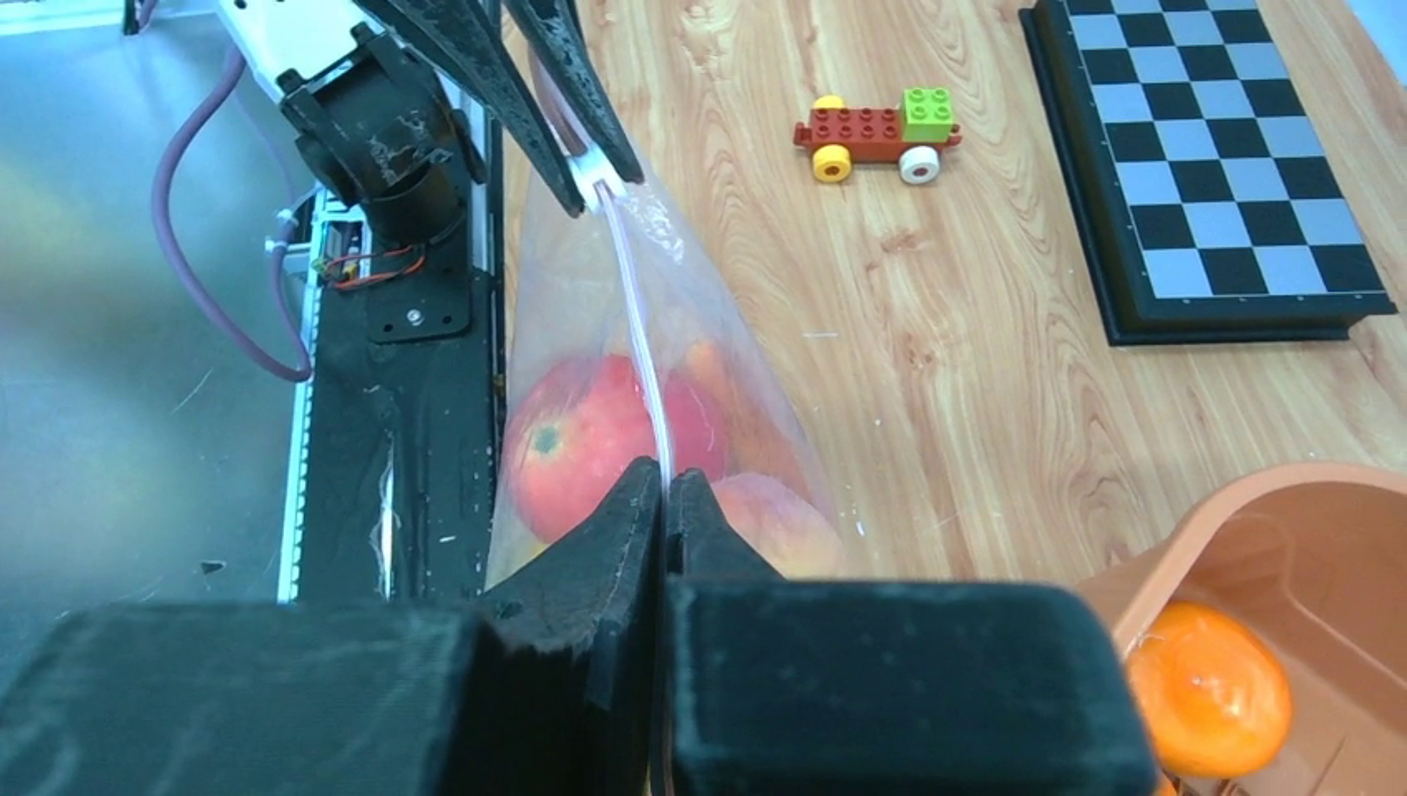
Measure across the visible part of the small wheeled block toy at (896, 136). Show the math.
Actual size ≈ 12.0 cm
Edge pixels: (793, 136), (959, 136)
Apparent size = 959 - 793 = 166 px
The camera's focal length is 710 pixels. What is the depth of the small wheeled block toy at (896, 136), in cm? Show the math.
Distance from the camera = focal length × actual size / apparent size = 710 × 12.0 / 166 = 51.3 cm
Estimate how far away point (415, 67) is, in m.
0.400
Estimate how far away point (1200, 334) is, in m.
0.461
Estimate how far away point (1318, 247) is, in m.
0.453
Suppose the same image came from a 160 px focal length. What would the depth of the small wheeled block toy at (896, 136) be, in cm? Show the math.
Distance from the camera = focal length × actual size / apparent size = 160 × 12.0 / 166 = 11.6 cm
